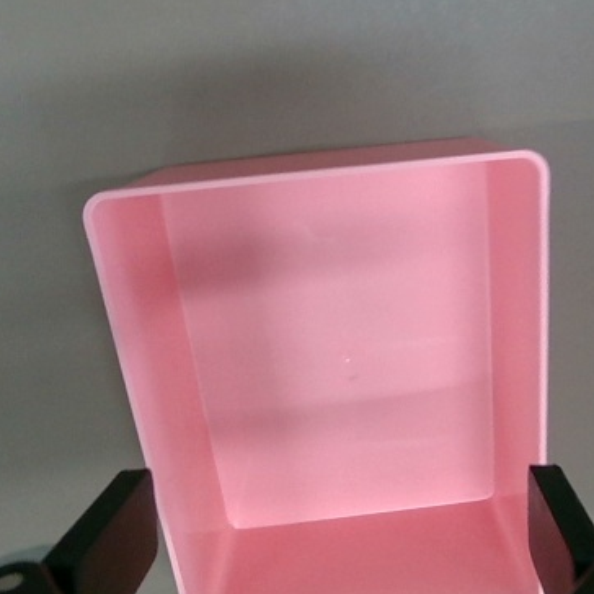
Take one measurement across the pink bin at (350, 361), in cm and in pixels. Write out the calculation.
Actual span ≈ 24.2 cm
Edge pixels: (134, 413), (546, 371)
Span in pixels = √((546 - 134)² + (413 - 371)²) = 414 px
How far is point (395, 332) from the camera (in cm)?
46.2
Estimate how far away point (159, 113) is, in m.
0.398
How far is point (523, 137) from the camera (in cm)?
42.1
